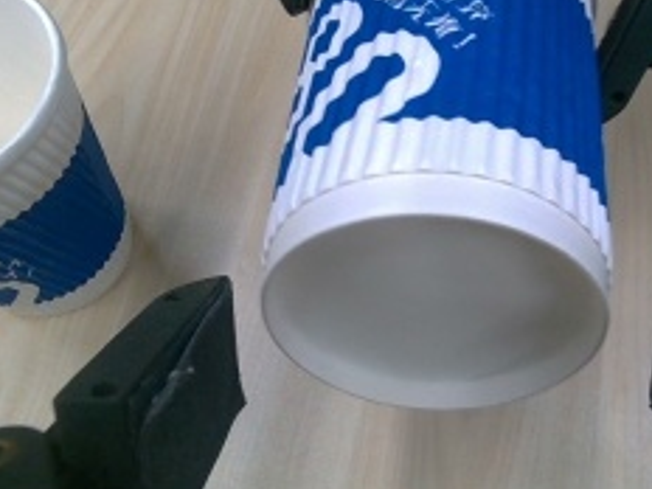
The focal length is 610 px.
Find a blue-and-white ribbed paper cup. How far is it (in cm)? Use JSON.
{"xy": [439, 240], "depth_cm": 8.6}
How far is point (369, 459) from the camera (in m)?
0.205
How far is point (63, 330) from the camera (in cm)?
21.7
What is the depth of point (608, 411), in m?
0.217
